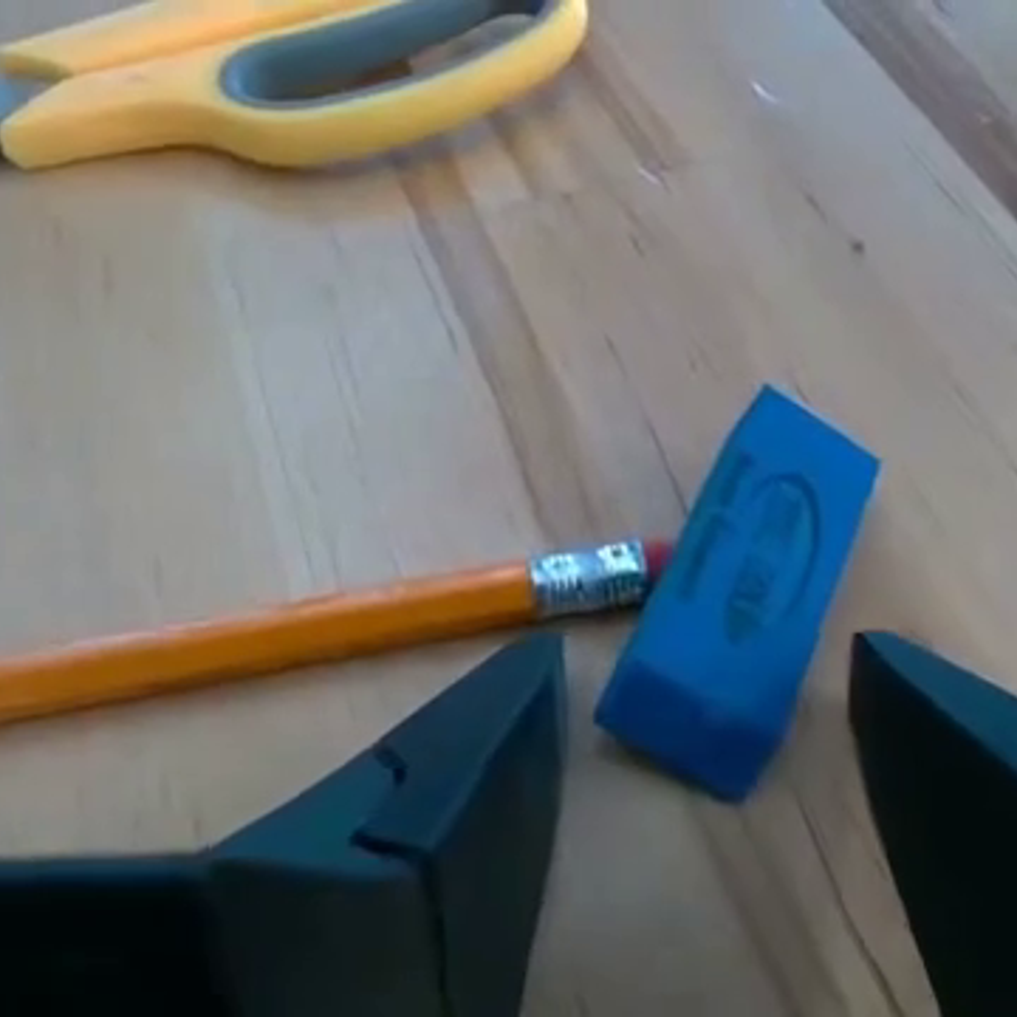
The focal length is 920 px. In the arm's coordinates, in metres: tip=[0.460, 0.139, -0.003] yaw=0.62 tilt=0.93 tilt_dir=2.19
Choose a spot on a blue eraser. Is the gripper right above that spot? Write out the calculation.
Blue eraser: pixel (735, 586)
Spot straight below the gripper: (723, 667)
Gap right in the picture ≈ 0.002 m
Gap up in the picture ≈ 0.008 m
Picture right, in the arm's axes = (cos(yaw), sin(yaw)) = (cos(0.62), sin(0.62)) = (0.814, 0.581)
Picture up, in the arm's axes = (-sin(yaw), cos(yaw)) = (-0.581, 0.814)
Move = gap right * picture right + gap up * picture up = 0.002 * (0.814, 0.581) + 0.008 * (-0.581, 0.814) = (-0.003, 0.008) m
Goal = tip + move = (0.460, 0.139) + (-0.003, 0.008) = (0.457, 0.147) m
Distance to move = sqrt((-0.003)^2 + 0.008^2) = 0.009 m
Lined up (within 0.02 m)? 0.009 < 0.02, so yes
